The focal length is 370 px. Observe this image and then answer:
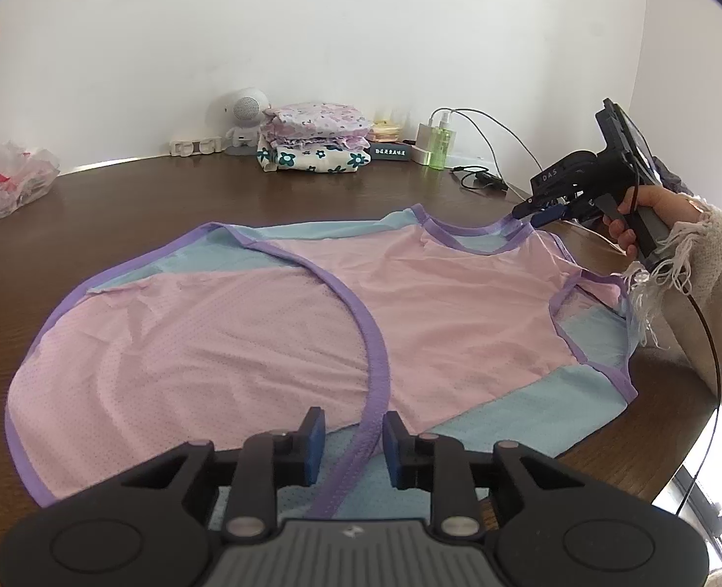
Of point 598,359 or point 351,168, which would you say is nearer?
point 598,359

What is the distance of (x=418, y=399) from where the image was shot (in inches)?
7.32

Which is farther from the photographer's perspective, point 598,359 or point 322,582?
point 598,359

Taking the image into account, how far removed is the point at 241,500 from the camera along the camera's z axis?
0.206 ft

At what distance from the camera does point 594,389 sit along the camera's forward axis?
0.683 ft

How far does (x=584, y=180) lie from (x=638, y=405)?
22.8 cm

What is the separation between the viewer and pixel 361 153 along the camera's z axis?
560 mm

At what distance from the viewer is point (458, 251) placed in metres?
0.352

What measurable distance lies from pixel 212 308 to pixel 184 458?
0.158 meters

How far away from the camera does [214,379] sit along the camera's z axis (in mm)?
177

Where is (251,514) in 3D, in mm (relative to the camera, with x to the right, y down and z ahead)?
(-21, 42, 59)

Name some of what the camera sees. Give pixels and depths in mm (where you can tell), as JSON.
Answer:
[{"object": "brown table", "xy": [124, 209], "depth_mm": 366}, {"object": "cream fringed sleeve", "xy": [708, 293]}]

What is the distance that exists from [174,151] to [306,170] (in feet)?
0.947

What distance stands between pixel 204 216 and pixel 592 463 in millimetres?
401

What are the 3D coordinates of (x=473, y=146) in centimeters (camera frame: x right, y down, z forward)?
(29.5, -39.4, 87.9)

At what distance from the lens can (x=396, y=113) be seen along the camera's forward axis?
0.765 m

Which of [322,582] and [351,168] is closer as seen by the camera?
[322,582]

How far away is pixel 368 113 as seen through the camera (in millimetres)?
745
